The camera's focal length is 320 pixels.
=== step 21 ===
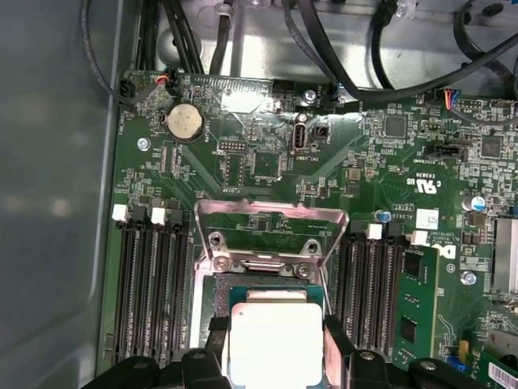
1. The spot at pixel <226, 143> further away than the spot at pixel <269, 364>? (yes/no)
Yes
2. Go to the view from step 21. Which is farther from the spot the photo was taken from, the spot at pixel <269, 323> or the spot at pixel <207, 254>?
The more distant is the spot at pixel <207, 254>.
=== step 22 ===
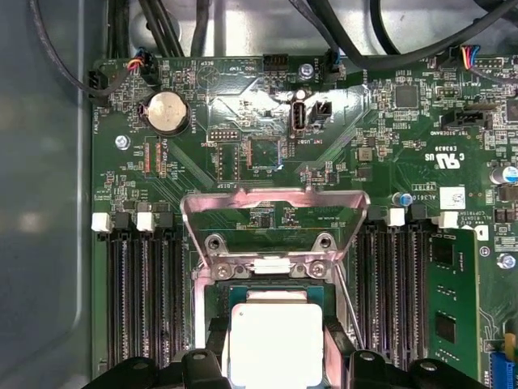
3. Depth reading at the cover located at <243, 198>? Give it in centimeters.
Somewhere near 16.3 cm.
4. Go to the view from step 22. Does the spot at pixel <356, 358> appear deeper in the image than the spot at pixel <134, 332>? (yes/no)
No
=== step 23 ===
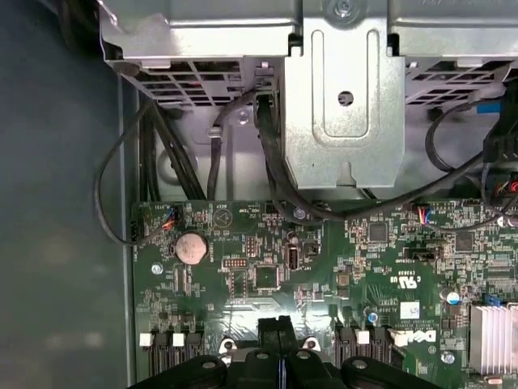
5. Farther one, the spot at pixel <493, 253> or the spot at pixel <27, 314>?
The spot at pixel <493, 253> is further away.
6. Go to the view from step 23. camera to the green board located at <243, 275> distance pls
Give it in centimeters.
Looks like 21.3 cm.
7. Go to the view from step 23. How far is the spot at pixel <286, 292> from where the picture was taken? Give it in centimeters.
That's 21.4 cm.
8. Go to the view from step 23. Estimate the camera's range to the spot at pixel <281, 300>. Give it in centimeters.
Looks like 21.4 cm.
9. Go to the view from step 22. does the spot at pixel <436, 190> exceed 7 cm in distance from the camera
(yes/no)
Yes
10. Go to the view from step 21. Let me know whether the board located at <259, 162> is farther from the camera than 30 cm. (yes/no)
No
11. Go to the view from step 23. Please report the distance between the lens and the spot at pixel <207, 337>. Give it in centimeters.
Looks like 21.5 cm.
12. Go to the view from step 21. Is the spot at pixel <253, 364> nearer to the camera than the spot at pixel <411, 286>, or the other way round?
The nearer one is the spot at pixel <253, 364>.
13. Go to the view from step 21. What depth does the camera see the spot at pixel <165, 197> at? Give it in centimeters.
Around 18.6 cm.
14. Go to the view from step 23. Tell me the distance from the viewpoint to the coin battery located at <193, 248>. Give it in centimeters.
I'd estimate 20.6 cm.
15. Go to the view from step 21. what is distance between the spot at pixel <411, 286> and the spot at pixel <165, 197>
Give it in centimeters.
The distance is about 14.4 cm.
